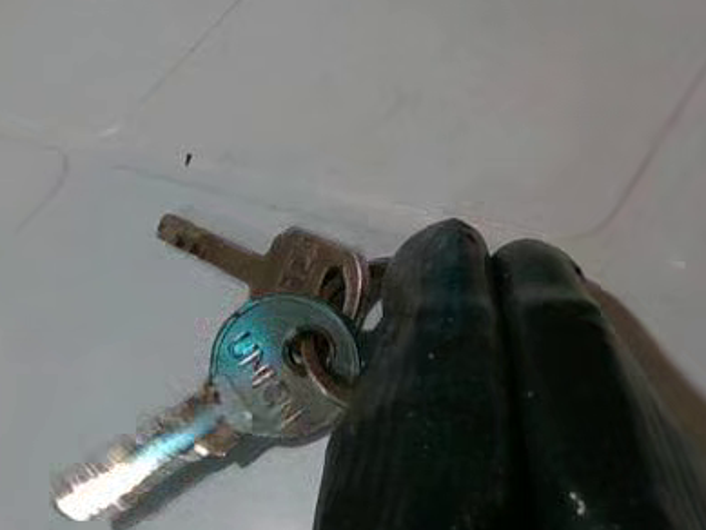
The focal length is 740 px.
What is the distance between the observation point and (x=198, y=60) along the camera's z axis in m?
0.17

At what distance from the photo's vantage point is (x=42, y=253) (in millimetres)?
148

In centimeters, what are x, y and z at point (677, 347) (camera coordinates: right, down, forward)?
(4.4, 1.1, 9.5)

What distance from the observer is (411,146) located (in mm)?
130

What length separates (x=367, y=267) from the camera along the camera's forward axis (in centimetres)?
11.8

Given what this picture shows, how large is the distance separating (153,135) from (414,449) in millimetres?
117

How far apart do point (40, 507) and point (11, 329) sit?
0.124ft

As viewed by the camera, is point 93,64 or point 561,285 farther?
point 93,64

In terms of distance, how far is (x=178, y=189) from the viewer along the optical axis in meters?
0.14

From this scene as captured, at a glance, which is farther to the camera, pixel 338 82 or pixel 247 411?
pixel 338 82

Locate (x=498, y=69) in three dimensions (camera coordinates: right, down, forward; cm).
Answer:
(2.7, -3.6, 13.3)

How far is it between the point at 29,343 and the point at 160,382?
0.103ft

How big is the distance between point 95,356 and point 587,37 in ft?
0.34

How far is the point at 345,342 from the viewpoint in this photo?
0.346 feet

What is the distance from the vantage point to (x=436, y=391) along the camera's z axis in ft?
0.21

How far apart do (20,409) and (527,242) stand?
0.09m

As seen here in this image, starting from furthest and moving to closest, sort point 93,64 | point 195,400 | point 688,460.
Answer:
point 93,64 > point 195,400 > point 688,460

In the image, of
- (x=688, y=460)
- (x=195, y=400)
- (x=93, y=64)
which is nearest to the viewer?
(x=688, y=460)

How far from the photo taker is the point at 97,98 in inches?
6.85

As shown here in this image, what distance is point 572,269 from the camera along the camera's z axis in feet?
0.32

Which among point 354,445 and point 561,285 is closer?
point 354,445

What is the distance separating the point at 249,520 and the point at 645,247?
0.07 metres

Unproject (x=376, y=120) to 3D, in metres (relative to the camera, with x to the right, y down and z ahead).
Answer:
(0.005, -0.027, 0.137)
